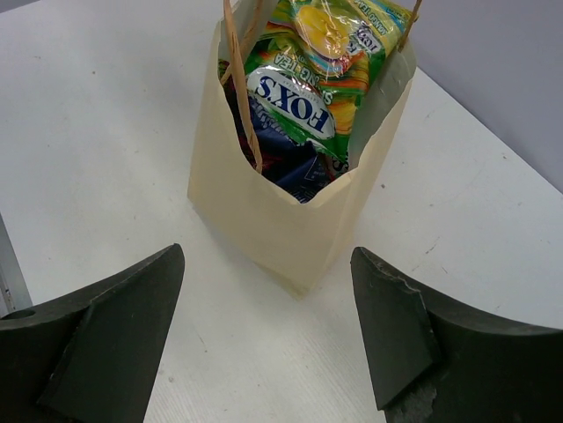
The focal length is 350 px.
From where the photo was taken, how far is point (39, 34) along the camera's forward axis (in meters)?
0.64

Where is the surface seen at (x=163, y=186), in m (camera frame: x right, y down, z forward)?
(-0.173, -0.044, 0.502)

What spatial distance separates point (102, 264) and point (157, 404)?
0.615ft

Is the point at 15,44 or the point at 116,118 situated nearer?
the point at 116,118

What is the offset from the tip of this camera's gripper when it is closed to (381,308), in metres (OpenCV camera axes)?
(0.038, 0.012, -0.042)

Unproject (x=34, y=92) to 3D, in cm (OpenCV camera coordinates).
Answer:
(-42.0, -21.1, 57.9)

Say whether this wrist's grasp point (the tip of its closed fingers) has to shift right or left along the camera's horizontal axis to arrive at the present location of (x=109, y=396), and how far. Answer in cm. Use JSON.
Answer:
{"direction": "left", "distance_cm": 3.7}

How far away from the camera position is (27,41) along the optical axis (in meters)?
0.63

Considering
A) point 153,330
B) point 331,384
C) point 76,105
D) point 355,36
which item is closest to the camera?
point 153,330

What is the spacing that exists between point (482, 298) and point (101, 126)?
0.61 m

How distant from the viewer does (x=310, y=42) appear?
29.6cm

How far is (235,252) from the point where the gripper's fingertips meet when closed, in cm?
31.6

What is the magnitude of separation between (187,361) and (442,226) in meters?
0.38

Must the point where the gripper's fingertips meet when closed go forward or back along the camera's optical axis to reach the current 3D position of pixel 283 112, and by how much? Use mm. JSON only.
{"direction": "forward", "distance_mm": 141}

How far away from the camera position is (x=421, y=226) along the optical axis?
1.577 feet

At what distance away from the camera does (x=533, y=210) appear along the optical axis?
496 mm

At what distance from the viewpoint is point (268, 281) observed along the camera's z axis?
1.455ft

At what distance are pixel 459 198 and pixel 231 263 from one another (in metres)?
0.34

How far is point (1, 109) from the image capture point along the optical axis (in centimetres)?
56.1

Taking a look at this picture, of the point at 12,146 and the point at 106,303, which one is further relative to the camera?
the point at 12,146

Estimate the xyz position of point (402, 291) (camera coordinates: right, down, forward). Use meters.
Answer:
(0.033, 0.020, 0.093)

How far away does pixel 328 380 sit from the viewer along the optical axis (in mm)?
393

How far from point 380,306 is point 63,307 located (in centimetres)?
8.8

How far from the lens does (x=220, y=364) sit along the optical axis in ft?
1.31

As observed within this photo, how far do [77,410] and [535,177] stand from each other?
0.63 m

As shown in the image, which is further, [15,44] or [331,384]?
[15,44]

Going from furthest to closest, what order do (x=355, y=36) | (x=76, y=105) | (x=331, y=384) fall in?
(x=76, y=105) → (x=331, y=384) → (x=355, y=36)
